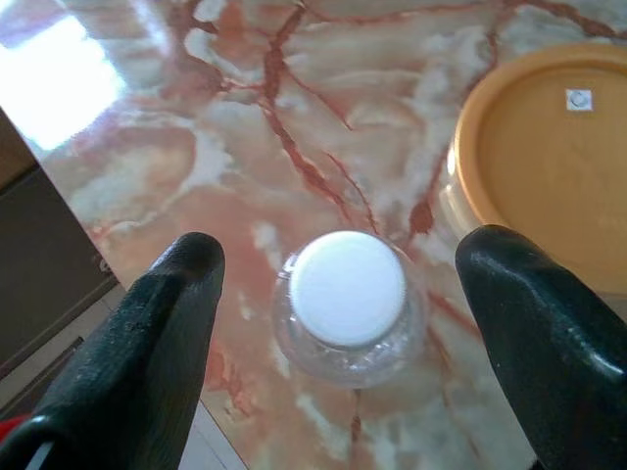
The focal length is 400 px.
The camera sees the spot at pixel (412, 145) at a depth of 25.2 centimetres.
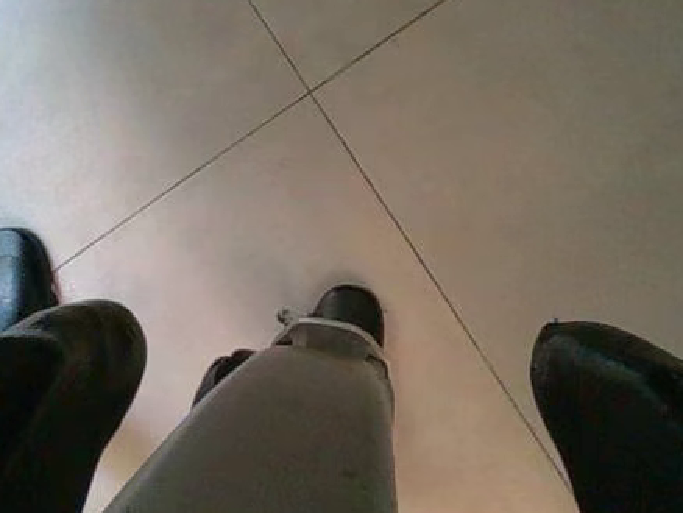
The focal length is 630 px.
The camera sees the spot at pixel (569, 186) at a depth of 58.3 centimetres.
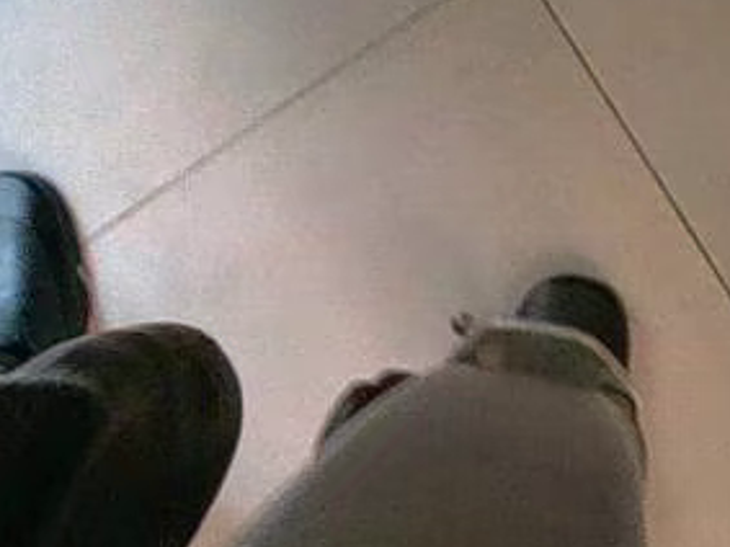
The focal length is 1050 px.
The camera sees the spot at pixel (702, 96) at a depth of 55.7 centimetres.
